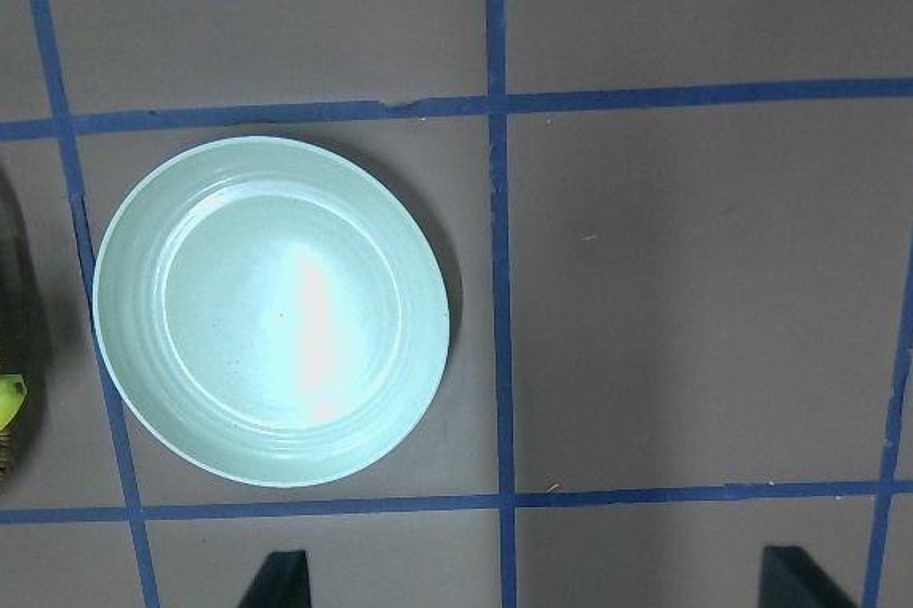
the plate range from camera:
0.434m
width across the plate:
0.198m
